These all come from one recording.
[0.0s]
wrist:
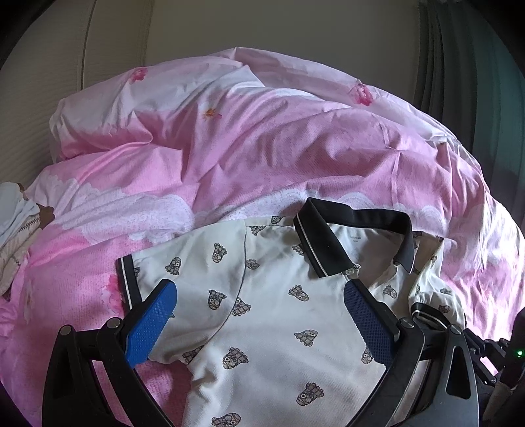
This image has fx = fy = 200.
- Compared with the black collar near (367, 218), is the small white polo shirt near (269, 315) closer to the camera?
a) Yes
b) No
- a
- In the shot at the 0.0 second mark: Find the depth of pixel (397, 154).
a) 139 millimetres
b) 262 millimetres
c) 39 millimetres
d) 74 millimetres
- b
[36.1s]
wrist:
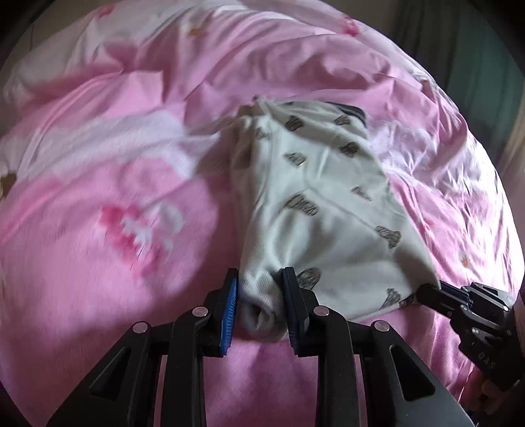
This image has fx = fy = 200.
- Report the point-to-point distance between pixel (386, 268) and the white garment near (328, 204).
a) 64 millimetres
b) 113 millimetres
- a
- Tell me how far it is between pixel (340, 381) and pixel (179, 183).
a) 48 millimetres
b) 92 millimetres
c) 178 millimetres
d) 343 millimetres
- c
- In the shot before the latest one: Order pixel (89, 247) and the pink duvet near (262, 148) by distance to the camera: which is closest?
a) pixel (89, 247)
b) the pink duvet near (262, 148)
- a
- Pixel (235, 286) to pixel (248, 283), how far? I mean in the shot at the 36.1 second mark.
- 7 millimetres
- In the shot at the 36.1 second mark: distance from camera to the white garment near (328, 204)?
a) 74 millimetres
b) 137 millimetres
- b
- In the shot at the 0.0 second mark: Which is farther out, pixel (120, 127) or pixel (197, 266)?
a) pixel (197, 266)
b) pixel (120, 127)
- b
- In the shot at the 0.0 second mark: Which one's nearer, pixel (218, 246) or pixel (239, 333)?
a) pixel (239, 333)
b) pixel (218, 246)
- a
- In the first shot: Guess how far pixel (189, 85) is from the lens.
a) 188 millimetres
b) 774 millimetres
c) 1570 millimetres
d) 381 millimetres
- d
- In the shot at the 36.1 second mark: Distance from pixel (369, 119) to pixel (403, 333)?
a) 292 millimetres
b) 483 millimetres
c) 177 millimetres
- a
